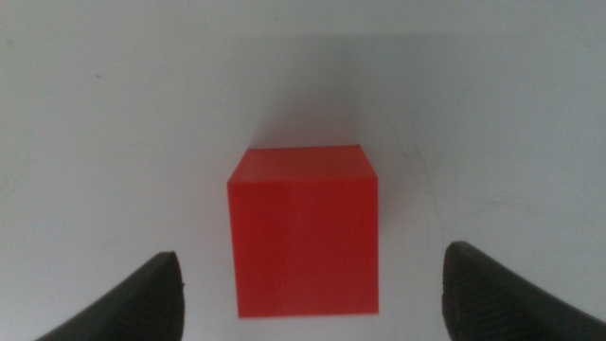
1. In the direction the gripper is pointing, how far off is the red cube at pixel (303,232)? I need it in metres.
0.026 metres.
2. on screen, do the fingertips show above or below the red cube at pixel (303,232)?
Below.
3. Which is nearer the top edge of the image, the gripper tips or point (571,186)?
Point (571,186).
